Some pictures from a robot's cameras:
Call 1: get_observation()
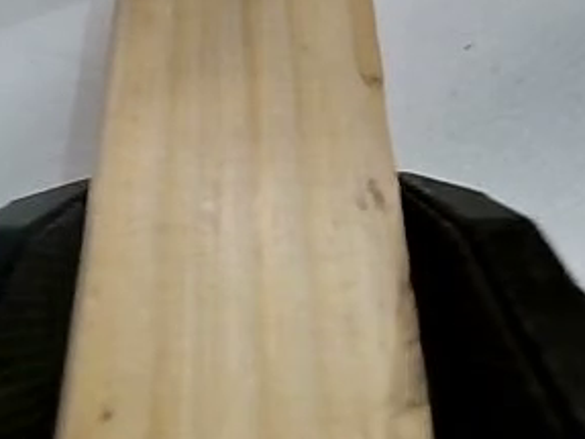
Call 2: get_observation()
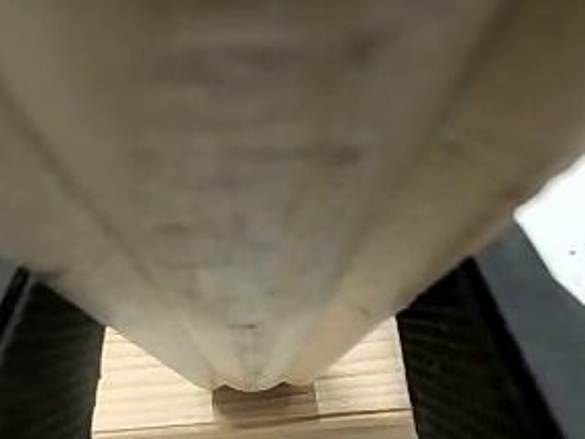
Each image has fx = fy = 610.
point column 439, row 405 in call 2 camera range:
7.8 cm
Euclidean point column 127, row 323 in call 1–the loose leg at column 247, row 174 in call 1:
2.3 cm
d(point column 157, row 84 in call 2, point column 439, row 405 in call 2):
5.4 cm
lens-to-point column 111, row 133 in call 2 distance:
4.6 cm
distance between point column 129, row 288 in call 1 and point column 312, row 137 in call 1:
3.0 cm
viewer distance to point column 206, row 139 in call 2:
4.7 cm
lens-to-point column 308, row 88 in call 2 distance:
4.3 cm
